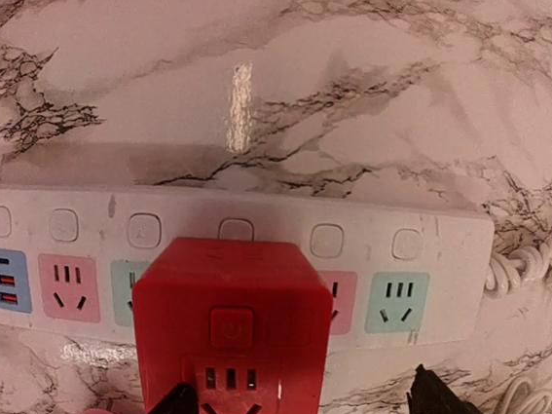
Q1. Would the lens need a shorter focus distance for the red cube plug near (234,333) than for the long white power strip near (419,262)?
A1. yes

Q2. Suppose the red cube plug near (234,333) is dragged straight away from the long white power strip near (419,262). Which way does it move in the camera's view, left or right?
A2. left

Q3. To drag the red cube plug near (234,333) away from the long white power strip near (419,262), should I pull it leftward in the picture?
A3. yes

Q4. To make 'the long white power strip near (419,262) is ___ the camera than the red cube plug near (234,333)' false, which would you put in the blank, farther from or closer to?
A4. closer to

